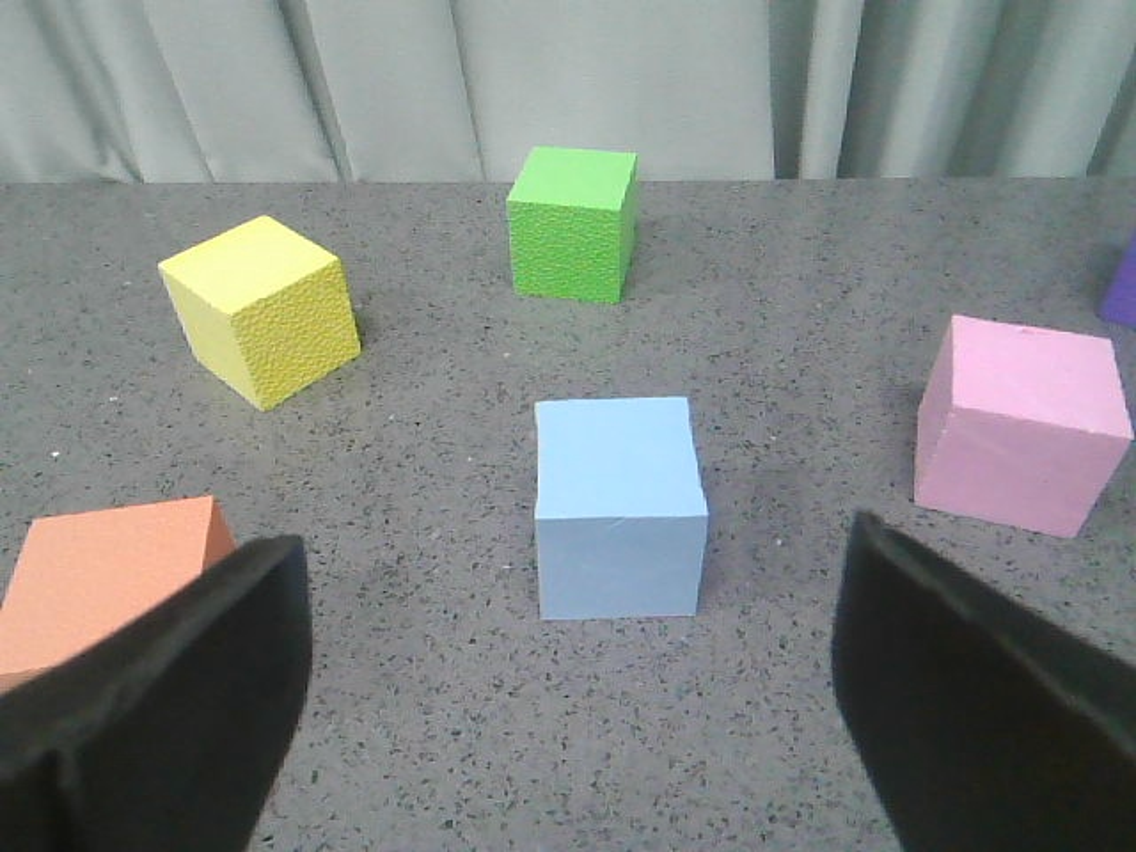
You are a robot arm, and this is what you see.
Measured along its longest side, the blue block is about 84 millimetres.
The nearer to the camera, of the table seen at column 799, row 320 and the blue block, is the blue block.
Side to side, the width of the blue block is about 58 millimetres.
